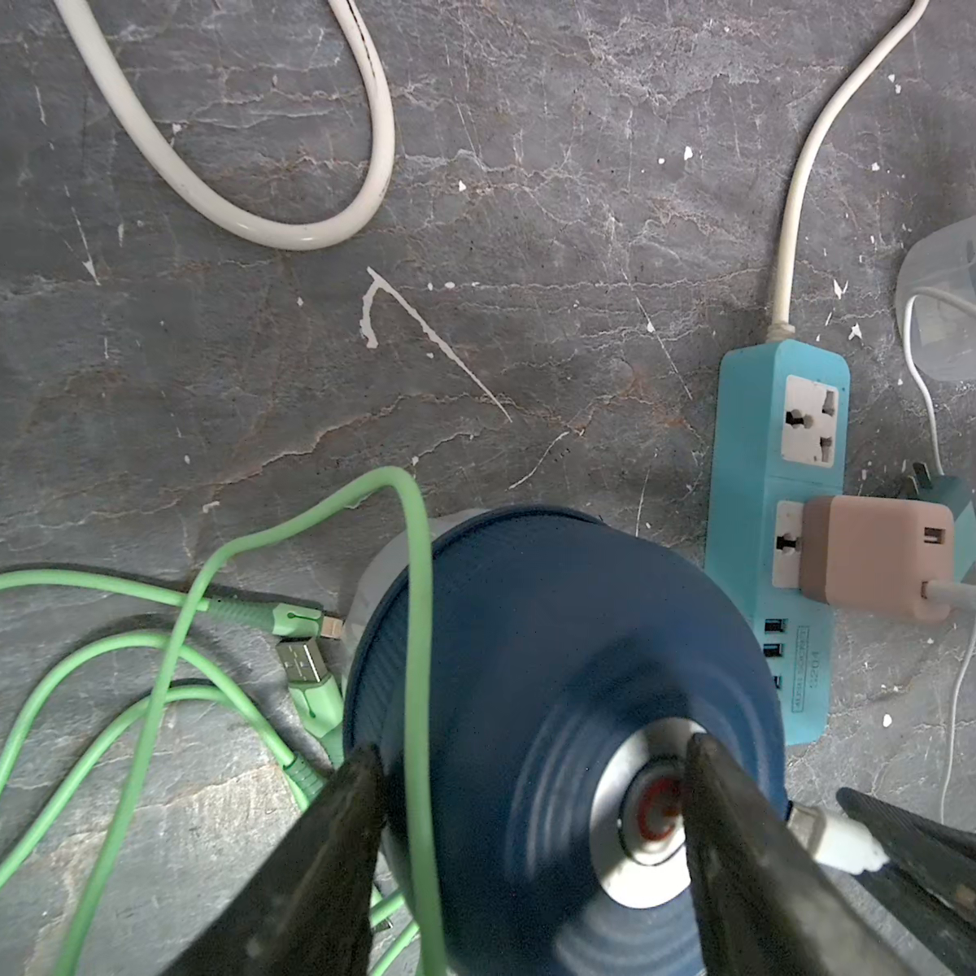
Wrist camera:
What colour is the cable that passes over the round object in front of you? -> Light green
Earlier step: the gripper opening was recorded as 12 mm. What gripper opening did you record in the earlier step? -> I recorded a gripper opening of 12 mm.
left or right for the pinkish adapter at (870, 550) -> Right.
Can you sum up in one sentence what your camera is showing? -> My camera shows a dark blue round object near my gripper's fingers on a grey, marble-patterned surface, with charging cables and a power strip with an adapter plugged in around it.
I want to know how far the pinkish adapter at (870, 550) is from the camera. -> 20.1 centimeters.
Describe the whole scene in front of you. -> A dark blue round object with a pale ring and a reddish mark at its centre sits by my gripper's fingers on a grey surface with pale veins and scuffs. Cables with USB-style connectors lie to the left, and a white cord loops at the top. On the right are a power strip with a plugged-in adapter, a translucent container and some thin white cables.
